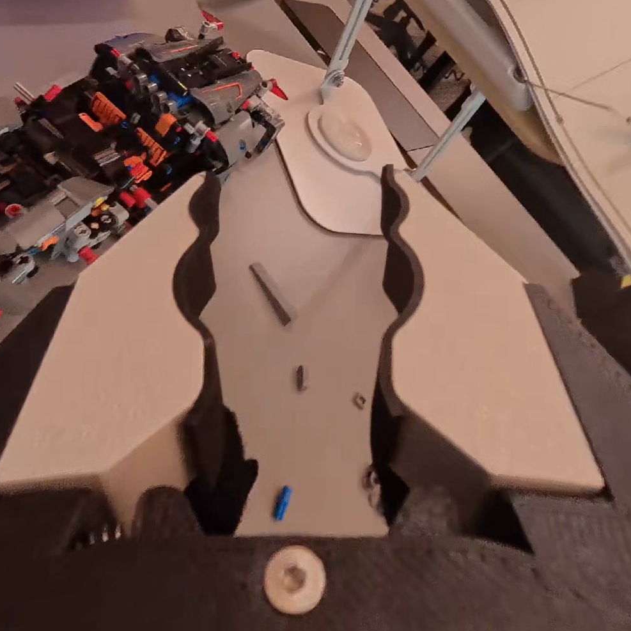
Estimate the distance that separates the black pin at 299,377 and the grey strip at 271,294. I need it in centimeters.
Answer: 6 cm
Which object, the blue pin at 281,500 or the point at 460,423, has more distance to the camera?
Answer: the blue pin at 281,500
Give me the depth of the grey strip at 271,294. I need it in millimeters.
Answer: 344 mm
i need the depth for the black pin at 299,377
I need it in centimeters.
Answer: 33 cm
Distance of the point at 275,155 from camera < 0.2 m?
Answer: no
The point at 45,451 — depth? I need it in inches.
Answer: 3 in
